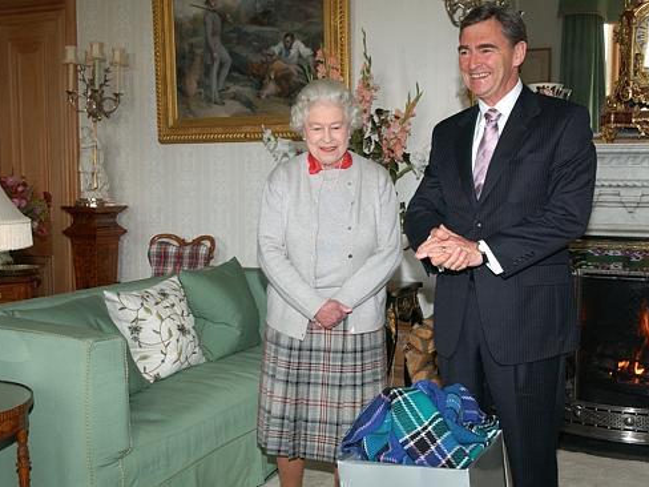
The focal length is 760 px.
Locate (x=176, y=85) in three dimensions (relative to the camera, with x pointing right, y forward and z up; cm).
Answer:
(-95, 493, 101)

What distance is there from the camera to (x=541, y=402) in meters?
1.82

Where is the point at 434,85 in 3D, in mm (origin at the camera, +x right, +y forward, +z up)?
(605, 4180, 869)

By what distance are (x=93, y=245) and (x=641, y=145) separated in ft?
10.9

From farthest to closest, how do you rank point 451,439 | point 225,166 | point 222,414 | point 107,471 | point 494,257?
1. point 225,166
2. point 222,414
3. point 107,471
4. point 494,257
5. point 451,439

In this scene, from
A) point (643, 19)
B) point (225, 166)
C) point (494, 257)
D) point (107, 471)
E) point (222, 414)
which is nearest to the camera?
point (494, 257)

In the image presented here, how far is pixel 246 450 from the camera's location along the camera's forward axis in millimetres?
3027

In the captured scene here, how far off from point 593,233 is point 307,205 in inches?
80.7

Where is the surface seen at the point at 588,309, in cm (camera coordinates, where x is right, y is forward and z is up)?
(138, 394, -34)

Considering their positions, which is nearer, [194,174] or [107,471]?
[107,471]

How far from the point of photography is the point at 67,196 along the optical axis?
214 inches

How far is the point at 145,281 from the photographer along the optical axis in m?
3.49

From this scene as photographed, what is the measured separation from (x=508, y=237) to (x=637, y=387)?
253 cm

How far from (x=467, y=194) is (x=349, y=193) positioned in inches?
21.9

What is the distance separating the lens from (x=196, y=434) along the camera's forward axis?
2.74m

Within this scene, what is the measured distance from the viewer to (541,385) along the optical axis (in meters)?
1.83

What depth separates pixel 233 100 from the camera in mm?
4757

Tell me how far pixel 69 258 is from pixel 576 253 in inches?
139

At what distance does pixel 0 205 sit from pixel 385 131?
1.93 m

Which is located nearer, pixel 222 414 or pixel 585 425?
pixel 222 414

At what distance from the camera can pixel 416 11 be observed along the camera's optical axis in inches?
166

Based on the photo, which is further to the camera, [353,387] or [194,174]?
[194,174]

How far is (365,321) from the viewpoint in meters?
2.38
